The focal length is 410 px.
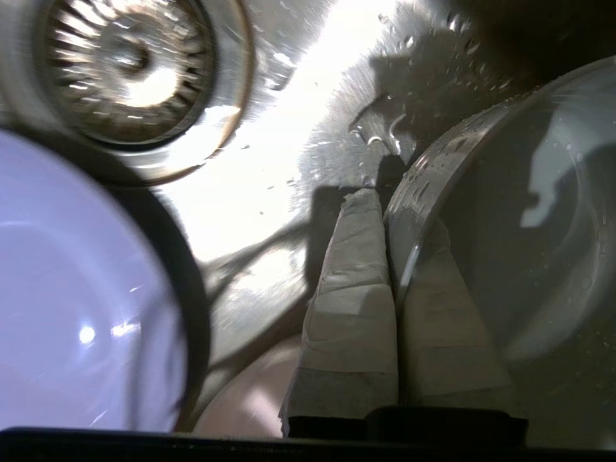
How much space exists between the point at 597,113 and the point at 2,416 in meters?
0.331

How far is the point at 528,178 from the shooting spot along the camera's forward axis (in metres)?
0.172

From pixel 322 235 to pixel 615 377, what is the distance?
158 millimetres

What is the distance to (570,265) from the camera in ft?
0.600

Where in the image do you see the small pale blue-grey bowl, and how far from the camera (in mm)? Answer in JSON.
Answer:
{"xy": [575, 243], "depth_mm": 180}

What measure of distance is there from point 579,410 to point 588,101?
12.7 centimetres

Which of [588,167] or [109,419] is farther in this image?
[109,419]

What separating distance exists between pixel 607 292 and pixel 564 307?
0.063ft

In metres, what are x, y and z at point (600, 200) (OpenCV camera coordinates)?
(0.131, -0.014, 0.173)

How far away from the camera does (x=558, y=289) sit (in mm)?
185

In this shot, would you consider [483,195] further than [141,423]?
No

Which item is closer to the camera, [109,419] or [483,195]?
[483,195]

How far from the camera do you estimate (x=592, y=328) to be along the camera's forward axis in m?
0.177

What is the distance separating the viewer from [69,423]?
0.810 ft

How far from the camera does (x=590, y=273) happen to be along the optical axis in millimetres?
181

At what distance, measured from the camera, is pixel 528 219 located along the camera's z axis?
0.178 metres

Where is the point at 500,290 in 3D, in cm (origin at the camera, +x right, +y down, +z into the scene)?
(9.0, 2.8, 18.4)

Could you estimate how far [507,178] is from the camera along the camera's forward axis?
171 millimetres
